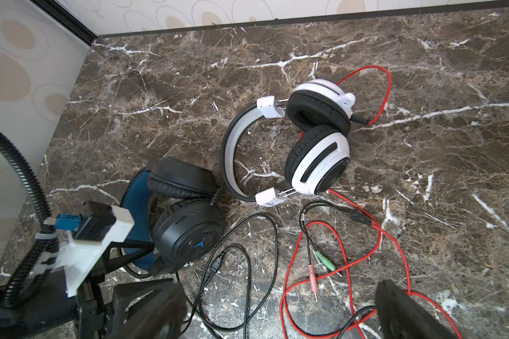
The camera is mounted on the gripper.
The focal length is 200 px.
Would the white headphones at [318, 162] need a longer hook than the blue inner headband at [135, 202] to pull it in to the camera? Format: JSON
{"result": "no"}
Seen from the camera, which direction should I sweep my arm to get from the white headphones at [318, 162] over to the blue inner headband at [135, 202]: right or left? Format: JSON
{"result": "left"}
To push the blue inner headband at [135, 202] aside, should the gripper travel along the right or left part of the frame? Format: JSON
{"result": "left"}
